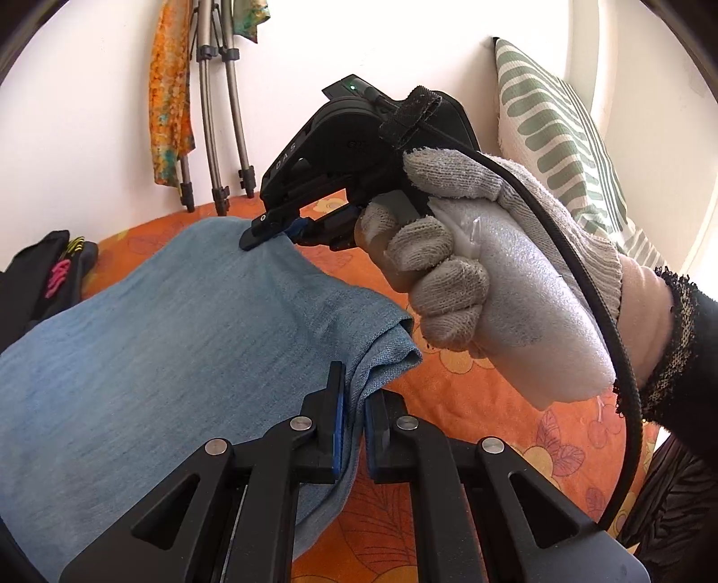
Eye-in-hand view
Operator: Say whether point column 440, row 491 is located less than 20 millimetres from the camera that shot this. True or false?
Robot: False.
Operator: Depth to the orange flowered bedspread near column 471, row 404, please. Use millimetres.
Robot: Approximately 198 millimetres.
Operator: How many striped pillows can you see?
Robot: I can see one striped pillow.
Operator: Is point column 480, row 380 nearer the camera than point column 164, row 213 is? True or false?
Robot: True.
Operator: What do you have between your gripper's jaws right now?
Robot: My jaws are on a piece of blue cloth.
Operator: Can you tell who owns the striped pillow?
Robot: No, I can't tell from the photo who owns it.
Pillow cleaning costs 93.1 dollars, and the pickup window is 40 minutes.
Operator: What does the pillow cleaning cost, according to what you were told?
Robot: 93.1 dollars
